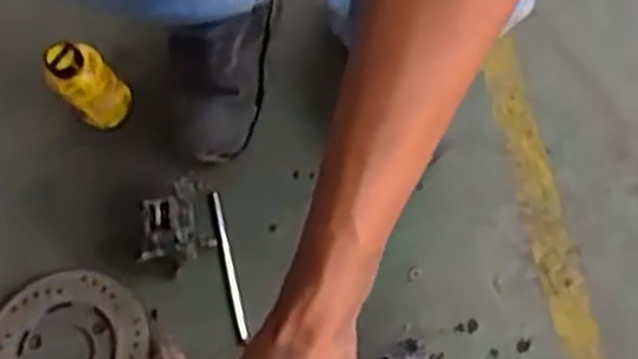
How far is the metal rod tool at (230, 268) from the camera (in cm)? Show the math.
Edge pixels: (212, 190), (243, 344)
Actual size across the view ≈ 18.3 cm
Size in the image = √((243 − 212)² + (344 − 190)²) = 157 px
Focal length ≈ 820 px
Depth = focal length × actual size / size in the image = 820 × 18.3 / 157 = 95.6 cm
